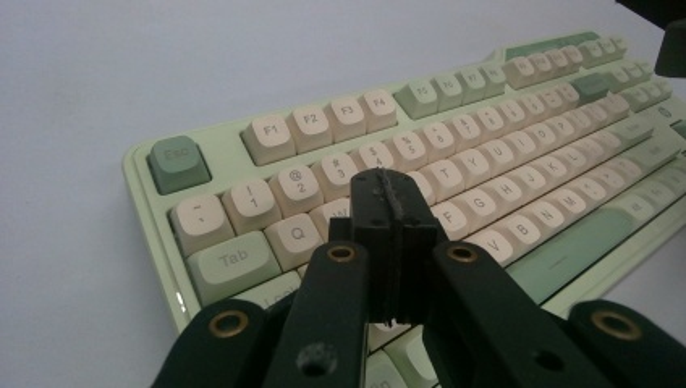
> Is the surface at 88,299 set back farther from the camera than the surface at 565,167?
no
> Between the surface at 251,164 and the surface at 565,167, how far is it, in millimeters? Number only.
160
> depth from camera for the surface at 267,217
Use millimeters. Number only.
129
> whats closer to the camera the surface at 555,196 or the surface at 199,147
surface at 199,147
